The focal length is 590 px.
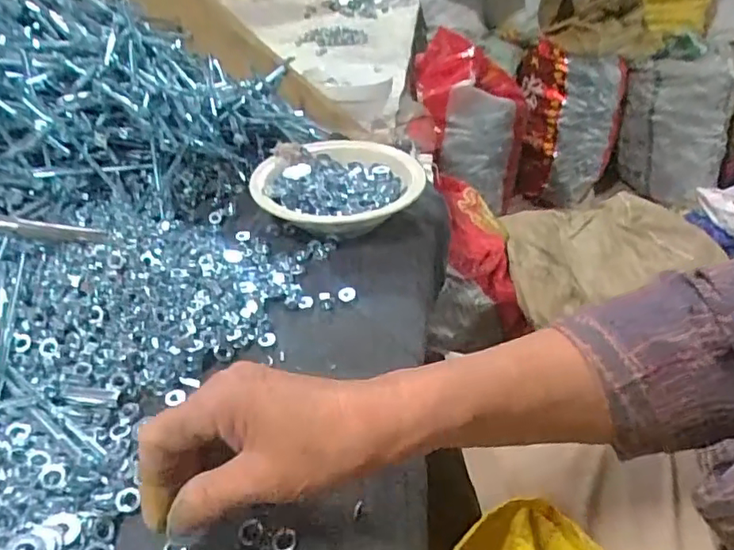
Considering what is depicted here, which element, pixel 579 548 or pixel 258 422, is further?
pixel 579 548

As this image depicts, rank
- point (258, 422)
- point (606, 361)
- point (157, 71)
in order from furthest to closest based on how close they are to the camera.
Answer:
1. point (157, 71)
2. point (606, 361)
3. point (258, 422)

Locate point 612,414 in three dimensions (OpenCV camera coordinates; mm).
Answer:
(129, 74, 317)

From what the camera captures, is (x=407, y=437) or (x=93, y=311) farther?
(x=93, y=311)

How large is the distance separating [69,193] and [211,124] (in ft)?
0.543

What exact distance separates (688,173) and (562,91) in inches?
16.48

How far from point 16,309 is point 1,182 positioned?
0.211 metres

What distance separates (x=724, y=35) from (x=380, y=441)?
211.8cm

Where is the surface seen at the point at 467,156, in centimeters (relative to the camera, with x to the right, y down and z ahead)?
(20.0, -23.7, 117.7)

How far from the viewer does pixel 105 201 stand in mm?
605

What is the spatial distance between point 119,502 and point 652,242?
2.281ft

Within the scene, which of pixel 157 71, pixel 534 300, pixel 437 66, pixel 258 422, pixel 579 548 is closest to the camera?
pixel 258 422

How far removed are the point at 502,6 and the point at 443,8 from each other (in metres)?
0.244

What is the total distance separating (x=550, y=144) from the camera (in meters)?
1.686

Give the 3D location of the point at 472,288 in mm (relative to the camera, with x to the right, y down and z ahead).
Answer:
(142, 18, 796)

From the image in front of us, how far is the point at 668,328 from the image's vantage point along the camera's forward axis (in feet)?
1.033

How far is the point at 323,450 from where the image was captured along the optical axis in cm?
26.6

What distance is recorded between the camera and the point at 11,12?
2.046ft

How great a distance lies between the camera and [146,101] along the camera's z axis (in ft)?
1.994

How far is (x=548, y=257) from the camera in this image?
0.847 meters

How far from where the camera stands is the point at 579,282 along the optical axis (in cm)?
80.3

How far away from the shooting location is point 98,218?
0.577 meters

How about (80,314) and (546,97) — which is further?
(546,97)
